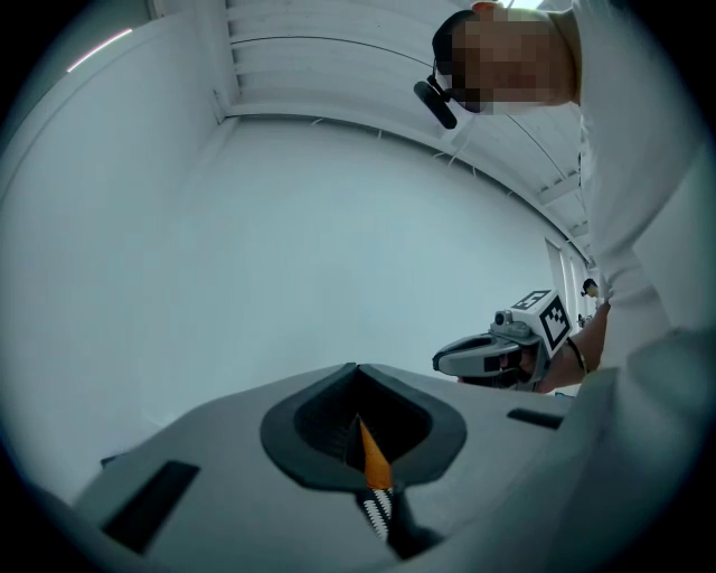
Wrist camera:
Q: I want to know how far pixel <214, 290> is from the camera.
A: I'd estimate 76.8 centimetres.
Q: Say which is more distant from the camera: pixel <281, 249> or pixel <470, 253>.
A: Probably pixel <470, 253>.
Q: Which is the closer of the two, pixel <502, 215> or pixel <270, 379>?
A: Going with pixel <270, 379>.
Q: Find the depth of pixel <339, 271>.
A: 94.2 centimetres or so.
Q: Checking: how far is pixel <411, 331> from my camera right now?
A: 96.9 centimetres, roughly.
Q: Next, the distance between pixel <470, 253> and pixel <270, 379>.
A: Around 160.0 centimetres, point to point.
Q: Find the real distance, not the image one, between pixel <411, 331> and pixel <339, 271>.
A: Best guess: 55.5 centimetres.
